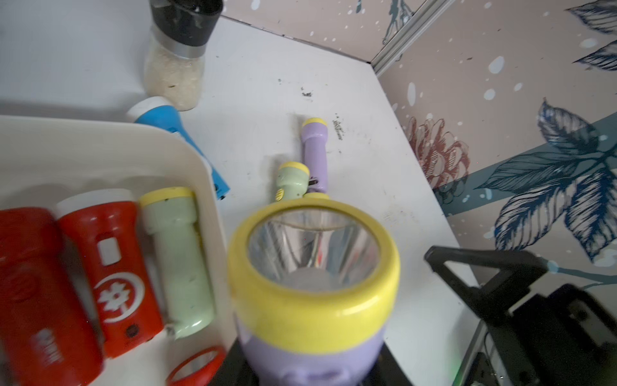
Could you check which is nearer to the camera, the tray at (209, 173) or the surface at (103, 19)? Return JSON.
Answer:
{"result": "tray at (209, 173)"}
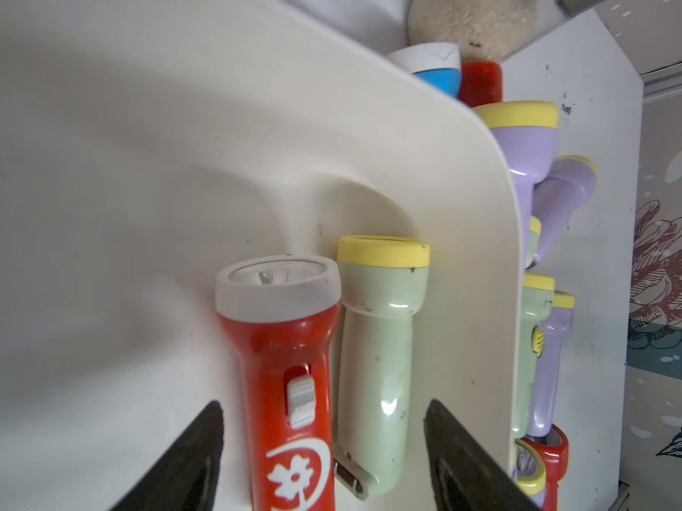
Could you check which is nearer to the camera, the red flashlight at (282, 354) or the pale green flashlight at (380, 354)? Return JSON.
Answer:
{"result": "red flashlight"}
